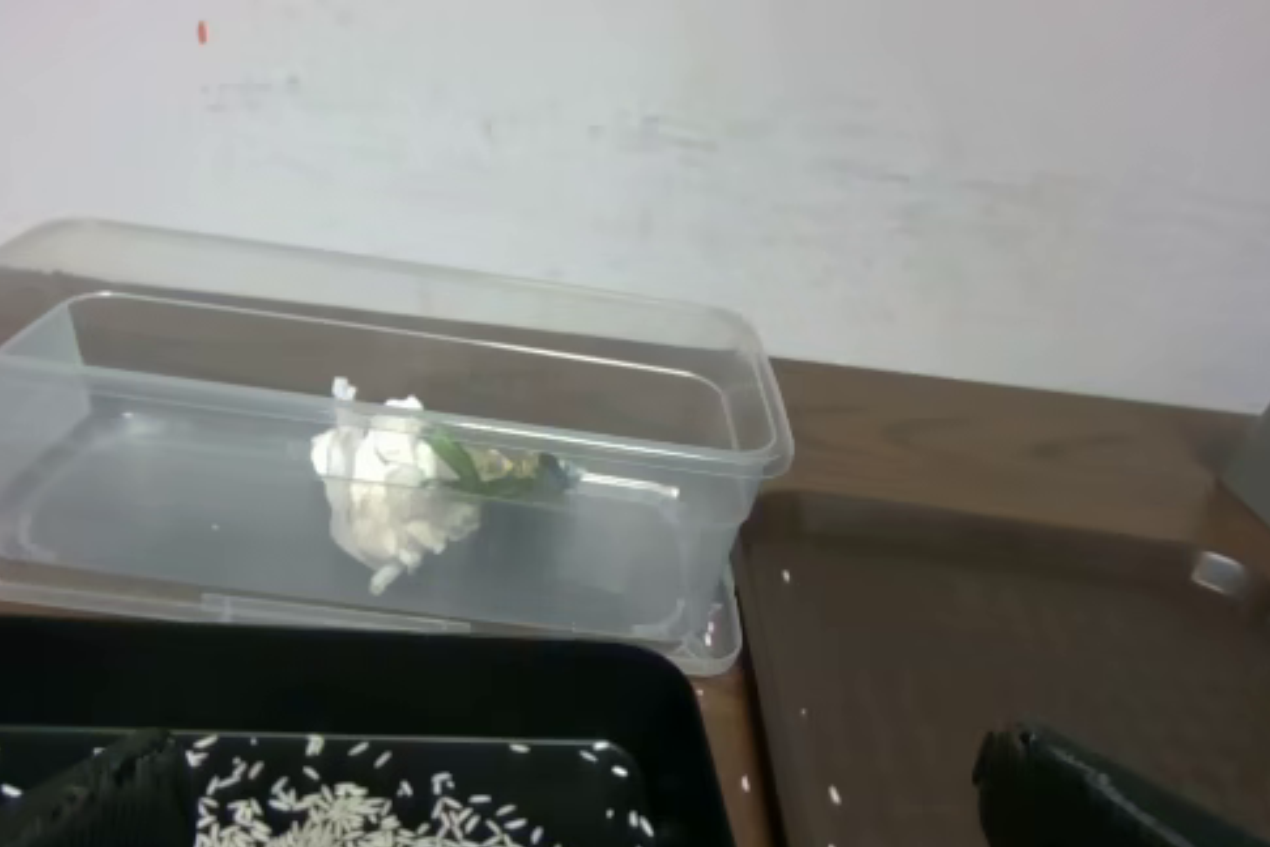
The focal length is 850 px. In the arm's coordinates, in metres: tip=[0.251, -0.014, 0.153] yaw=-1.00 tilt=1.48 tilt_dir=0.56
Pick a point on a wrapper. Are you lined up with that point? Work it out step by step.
Wrapper: at (497, 469)
Going straight down, the gripper lands: below the picture
Gap right in the picture ~ -0.017 m
Gap up in the picture ~ 0.193 m
Picture right, in the arm's axes = (cos(yaw), sin(yaw)) = (cos(-1.00), sin(-1.00)) = (0.540, -0.841)
Picture up, in the arm's axes = (-sin(yaw), cos(yaw)) = (0.841, 0.540)
Move = gap right * picture right + gap up * picture up = -0.017 * (0.540, -0.841) + 0.193 * (0.841, 0.540) = (0.153, 0.119) m
Target = tip + move = (0.251, -0.014) + (0.153, 0.119) = (0.404, 0.105) m
Length of the move = sqrt(0.153**2 + 0.119**2) = 0.194 m
Lined up (within 0.02 m)? 0.194 >= 0.02, so no
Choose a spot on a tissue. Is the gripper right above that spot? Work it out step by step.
Tissue: at (388, 498)
Going straight down, the gripper lands: below the picture
Gap right in the picture ~ -0.054 m
Gap up in the picture ~ 0.195 m
Picture right, in the arm's axes = (cos(yaw), sin(yaw)) = (cos(-1.00), sin(-1.00)) = (0.540, -0.841)
Picture up, in the arm's axes = (-sin(yaw), cos(yaw)) = (0.841, 0.540)
Move = gap right * picture right + gap up * picture up = -0.054 * (0.540, -0.841) + 0.195 * (0.841, 0.540) = (0.135, 0.151) m
Target = tip + move = (0.251, -0.014) + (0.135, 0.151) = (0.386, 0.137) m
Length of the move = sqrt(0.135**2 + 0.151**2) = 0.203 m
Lined up (within 0.02 m)? 0.203 >= 0.02, so no
